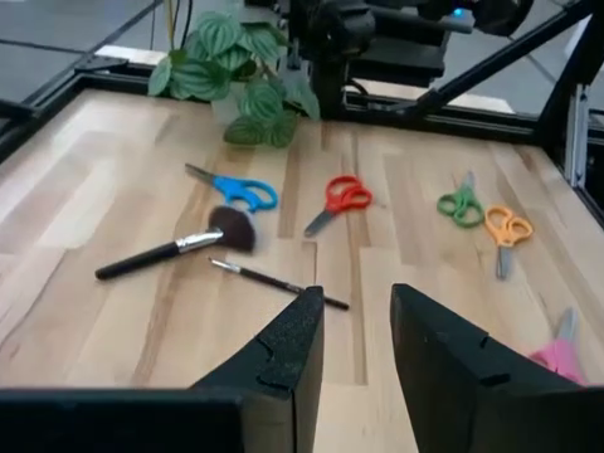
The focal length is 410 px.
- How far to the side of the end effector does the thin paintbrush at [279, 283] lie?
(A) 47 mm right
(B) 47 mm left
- (B) 47 mm left
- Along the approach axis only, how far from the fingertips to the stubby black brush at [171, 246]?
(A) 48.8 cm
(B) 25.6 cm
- (B) 25.6 cm
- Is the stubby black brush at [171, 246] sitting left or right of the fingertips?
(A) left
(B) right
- (A) left
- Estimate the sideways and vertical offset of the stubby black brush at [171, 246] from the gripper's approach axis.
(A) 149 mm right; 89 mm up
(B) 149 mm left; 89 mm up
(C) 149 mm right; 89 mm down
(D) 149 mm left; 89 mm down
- (D) 149 mm left; 89 mm down
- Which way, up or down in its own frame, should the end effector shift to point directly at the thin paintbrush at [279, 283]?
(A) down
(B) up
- (A) down
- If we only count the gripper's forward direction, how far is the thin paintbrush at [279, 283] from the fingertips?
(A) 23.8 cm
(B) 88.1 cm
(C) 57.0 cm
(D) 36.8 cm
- (A) 23.8 cm
